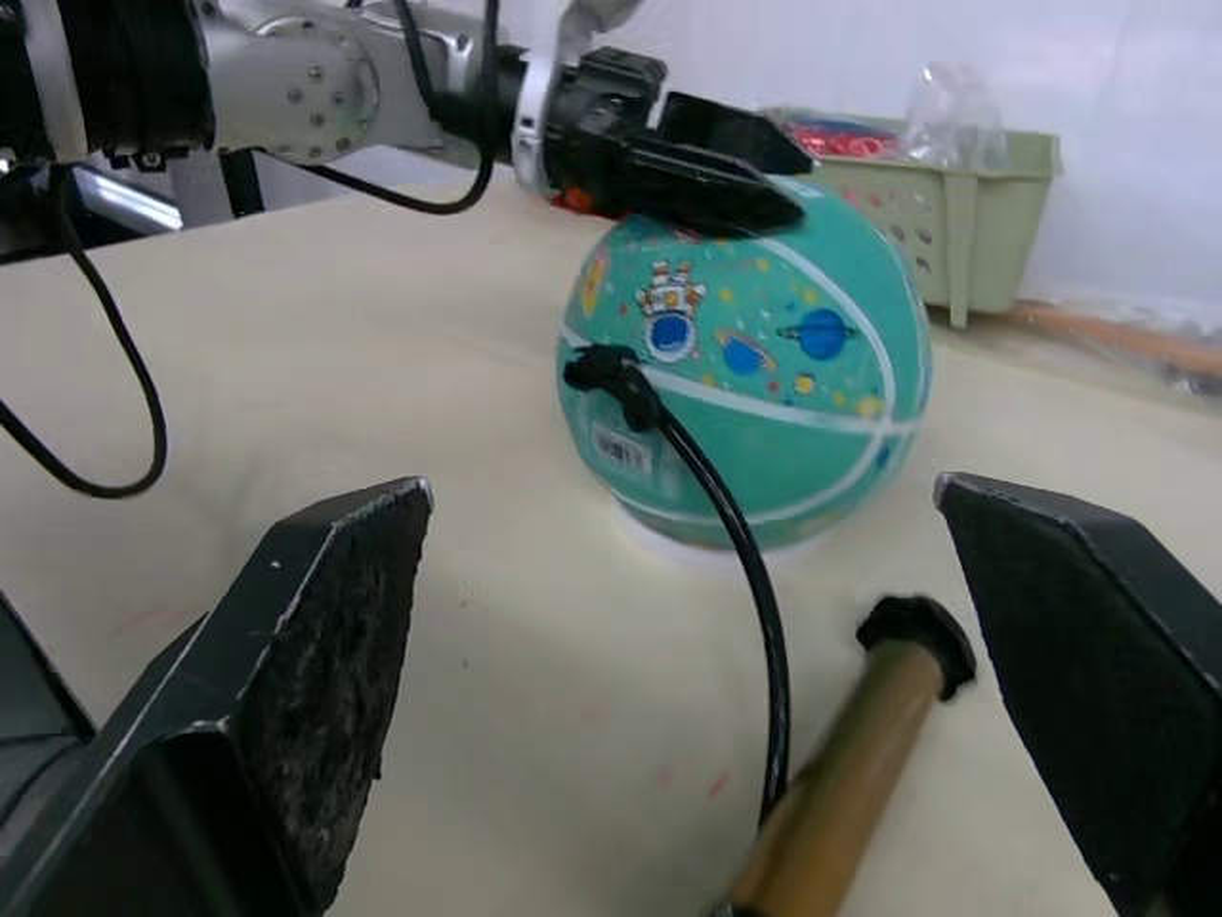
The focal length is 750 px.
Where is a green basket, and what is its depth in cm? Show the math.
Pixel: (965, 224)
Opposite edges: (936, 167), (958, 326)
Apparent size = sqrt((958 - 936)^2 + (326 - 167)^2) = 161 px
Physical size ≈ 11.6 cm
Depth = focal length * physical size / apparent size = 750 * 11.6 / 161 = 54.0 cm
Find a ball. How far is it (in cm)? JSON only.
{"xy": [783, 342], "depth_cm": 27.8}
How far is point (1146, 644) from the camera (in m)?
0.06
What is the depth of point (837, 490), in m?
0.30
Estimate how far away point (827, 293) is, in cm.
28.0
